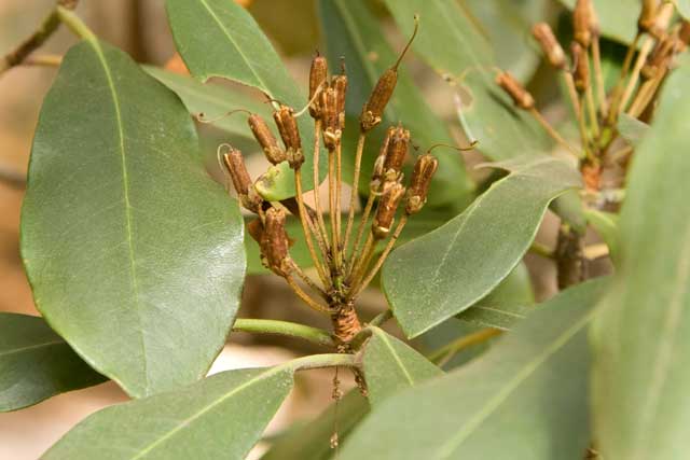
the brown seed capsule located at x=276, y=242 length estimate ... 0.6 in
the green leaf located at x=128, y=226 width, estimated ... 2.0 in
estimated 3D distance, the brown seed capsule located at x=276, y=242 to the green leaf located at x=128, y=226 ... 1.4 in
